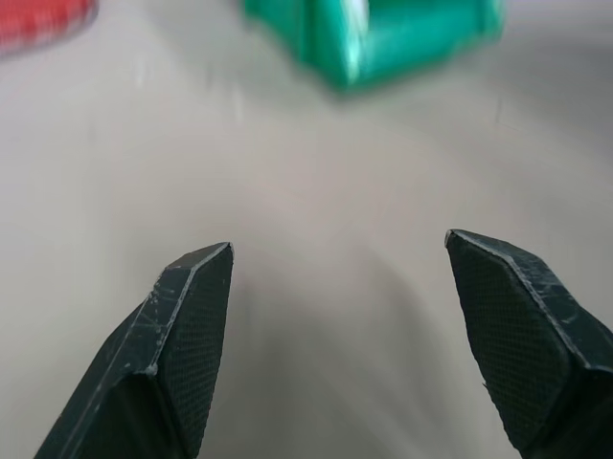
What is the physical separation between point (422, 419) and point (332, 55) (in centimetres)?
18.1

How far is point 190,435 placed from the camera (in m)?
0.065

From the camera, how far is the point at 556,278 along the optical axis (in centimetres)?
6.9

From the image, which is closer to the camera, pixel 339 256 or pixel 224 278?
pixel 224 278

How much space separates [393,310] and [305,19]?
0.556 feet

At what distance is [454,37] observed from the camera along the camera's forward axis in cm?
22.1

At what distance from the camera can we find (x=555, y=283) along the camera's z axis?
0.068 meters

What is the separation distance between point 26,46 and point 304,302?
27.8cm

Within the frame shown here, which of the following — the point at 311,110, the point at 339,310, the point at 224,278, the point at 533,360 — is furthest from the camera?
the point at 311,110

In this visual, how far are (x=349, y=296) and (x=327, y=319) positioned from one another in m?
0.012

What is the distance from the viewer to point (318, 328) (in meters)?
0.121

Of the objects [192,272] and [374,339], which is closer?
[192,272]

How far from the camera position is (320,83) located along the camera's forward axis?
21.6cm

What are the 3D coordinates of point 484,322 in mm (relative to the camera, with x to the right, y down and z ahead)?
(39, 20, 82)

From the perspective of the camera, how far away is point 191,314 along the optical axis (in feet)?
0.229

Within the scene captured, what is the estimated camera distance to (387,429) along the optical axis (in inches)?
3.98

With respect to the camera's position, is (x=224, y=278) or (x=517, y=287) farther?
(x=224, y=278)

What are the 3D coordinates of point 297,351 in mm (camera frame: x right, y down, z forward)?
(-3, 37, 114)

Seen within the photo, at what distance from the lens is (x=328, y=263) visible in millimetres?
138

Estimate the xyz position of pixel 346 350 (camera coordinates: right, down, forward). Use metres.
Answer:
(0.012, 0.037, 0.116)

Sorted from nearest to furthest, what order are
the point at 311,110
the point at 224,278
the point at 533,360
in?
the point at 533,360 < the point at 224,278 < the point at 311,110
